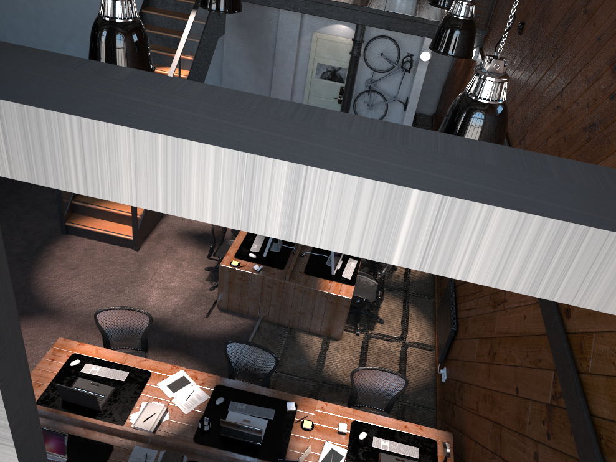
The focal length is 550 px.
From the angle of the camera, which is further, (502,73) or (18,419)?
(502,73)

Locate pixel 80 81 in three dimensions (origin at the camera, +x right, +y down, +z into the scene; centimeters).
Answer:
(-17, -11, 41)

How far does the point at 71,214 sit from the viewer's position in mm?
8388

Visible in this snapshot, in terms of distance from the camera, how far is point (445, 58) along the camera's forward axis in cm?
1392

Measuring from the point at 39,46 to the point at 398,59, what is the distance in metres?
8.44

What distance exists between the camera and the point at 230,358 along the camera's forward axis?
18.8 ft

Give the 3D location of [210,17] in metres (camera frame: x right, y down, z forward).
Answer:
(-1.62, -3.55, 9.19)

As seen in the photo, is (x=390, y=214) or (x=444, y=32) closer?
(x=390, y=214)

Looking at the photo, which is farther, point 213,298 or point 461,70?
point 461,70

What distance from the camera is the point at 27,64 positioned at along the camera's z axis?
42 cm

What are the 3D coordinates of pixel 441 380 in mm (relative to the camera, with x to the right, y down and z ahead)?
(1662, 1860, 6870)

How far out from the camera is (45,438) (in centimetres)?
456

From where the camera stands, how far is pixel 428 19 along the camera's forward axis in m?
9.42

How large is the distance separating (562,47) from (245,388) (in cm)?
443

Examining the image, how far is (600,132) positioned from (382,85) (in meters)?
8.11

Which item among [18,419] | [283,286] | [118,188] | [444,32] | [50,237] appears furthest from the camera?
[50,237]

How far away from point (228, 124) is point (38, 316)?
740cm

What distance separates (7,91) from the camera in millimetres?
374

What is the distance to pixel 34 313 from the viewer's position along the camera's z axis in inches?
273

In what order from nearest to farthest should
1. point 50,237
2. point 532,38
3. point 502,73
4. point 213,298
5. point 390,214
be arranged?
point 390,214, point 502,73, point 532,38, point 213,298, point 50,237

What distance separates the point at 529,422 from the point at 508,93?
4.32 meters

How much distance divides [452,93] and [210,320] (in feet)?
25.6

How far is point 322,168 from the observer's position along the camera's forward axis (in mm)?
348
